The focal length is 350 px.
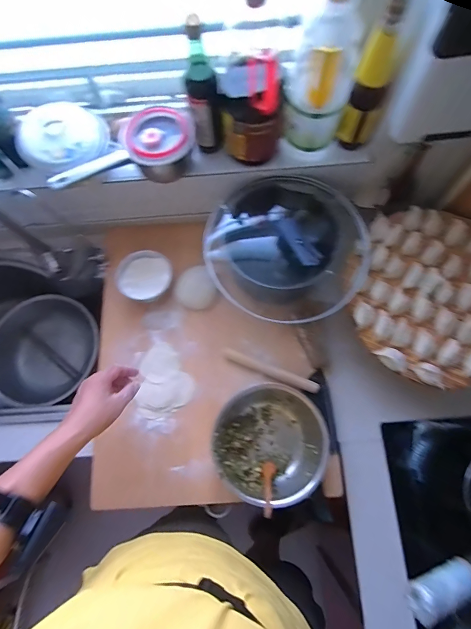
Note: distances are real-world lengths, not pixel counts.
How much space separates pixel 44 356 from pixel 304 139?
906 mm

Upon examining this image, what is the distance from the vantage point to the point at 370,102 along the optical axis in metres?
0.675

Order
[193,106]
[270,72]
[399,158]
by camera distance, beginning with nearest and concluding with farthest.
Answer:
[270,72]
[193,106]
[399,158]

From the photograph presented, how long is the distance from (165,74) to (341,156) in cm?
42.1

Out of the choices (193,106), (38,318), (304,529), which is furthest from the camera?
(304,529)

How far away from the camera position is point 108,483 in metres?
0.703

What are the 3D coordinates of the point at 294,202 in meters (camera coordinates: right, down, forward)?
(0.137, -0.256, 0.821)

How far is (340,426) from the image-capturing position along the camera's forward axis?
0.786 metres

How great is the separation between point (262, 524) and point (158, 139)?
137.4 centimetres

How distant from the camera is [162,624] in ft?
0.973

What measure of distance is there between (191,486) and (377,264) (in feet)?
1.966

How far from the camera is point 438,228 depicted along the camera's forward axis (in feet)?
2.523

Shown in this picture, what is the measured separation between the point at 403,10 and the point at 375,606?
101.2 centimetres

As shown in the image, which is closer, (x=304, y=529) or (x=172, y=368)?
(x=172, y=368)

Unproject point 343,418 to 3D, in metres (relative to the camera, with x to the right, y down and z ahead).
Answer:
(0.245, 0.237, 0.789)

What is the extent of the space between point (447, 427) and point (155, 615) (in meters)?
0.817

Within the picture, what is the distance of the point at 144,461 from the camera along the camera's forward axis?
725 mm

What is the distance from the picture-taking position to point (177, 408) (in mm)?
759

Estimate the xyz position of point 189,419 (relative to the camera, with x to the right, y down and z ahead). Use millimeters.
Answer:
(-98, 228, 753)

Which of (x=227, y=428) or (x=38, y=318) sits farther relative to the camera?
(x=38, y=318)

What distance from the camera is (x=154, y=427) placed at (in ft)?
2.443

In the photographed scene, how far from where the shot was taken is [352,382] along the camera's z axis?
2.609ft
